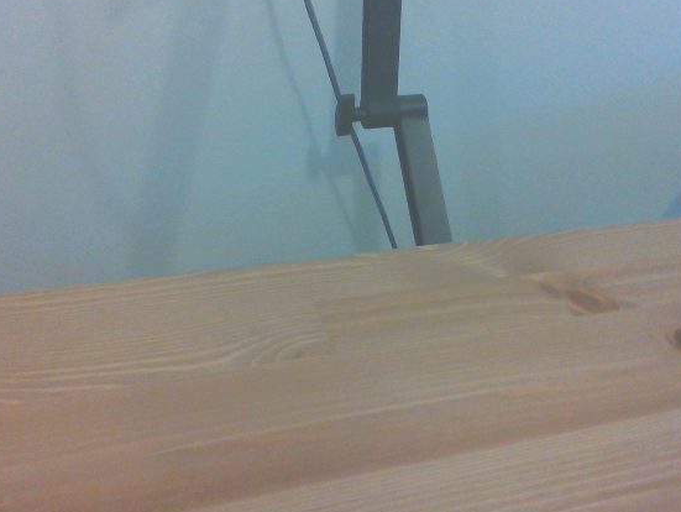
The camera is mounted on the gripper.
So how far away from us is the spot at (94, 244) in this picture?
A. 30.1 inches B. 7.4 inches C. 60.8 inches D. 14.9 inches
A

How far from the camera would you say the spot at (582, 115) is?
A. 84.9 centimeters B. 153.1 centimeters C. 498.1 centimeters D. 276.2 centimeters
A

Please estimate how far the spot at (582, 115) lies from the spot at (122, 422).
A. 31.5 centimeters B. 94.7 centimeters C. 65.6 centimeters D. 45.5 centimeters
C

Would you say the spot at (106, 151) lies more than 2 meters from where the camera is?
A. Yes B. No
B

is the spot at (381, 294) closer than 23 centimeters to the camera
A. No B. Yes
A

